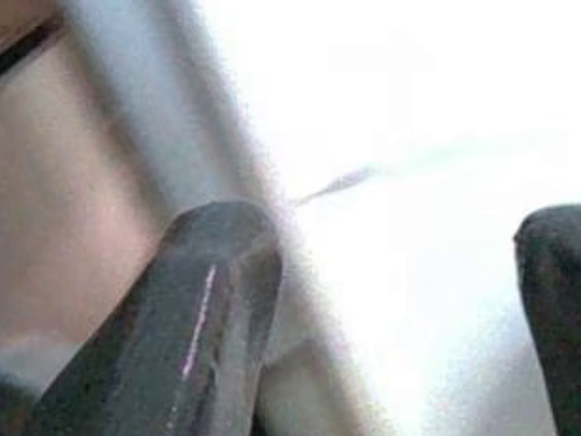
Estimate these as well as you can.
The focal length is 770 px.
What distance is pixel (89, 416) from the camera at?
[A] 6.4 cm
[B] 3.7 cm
[A] 6.4 cm
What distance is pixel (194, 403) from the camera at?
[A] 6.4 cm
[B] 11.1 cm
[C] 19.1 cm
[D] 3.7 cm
[A] 6.4 cm
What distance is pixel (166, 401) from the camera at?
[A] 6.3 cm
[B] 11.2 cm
[A] 6.3 cm
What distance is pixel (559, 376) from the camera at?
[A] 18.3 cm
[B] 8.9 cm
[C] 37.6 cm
[B] 8.9 cm
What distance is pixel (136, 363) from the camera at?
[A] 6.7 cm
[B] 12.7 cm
[A] 6.7 cm
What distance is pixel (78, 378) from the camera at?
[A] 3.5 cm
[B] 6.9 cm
[B] 6.9 cm
